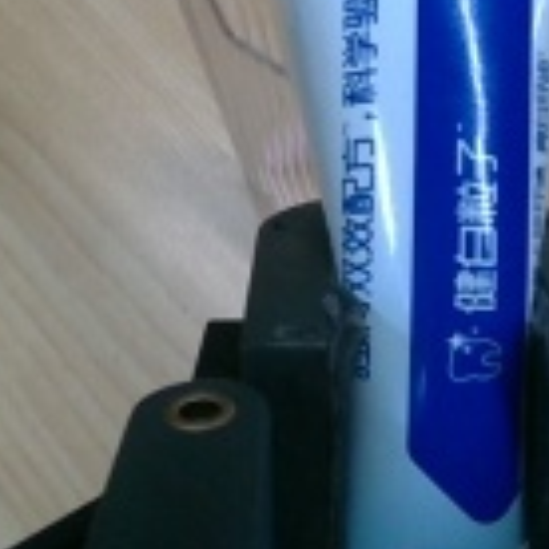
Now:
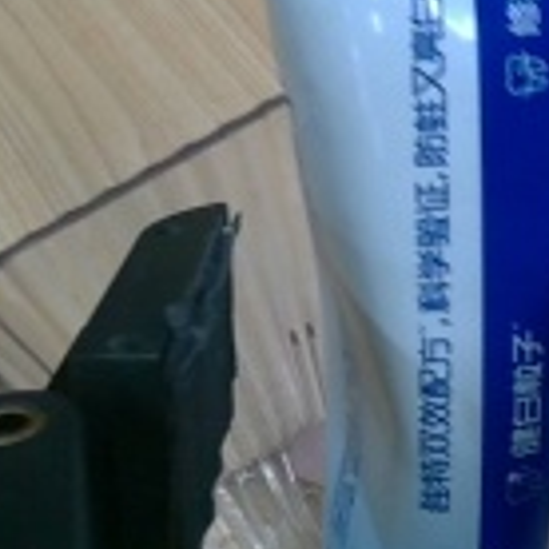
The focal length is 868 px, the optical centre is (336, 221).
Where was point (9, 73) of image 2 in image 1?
out of view
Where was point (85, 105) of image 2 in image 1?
out of view
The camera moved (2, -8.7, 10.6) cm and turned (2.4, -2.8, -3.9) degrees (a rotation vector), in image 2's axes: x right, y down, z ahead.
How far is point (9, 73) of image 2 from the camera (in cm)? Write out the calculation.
Same point in image 1: out of view, so can't triangulate
Estimated depth: about 27.8 cm
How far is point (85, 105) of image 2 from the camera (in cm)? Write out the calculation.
Same point in image 1: out of view, so can't triangulate
Estimated depth: about 26.9 cm
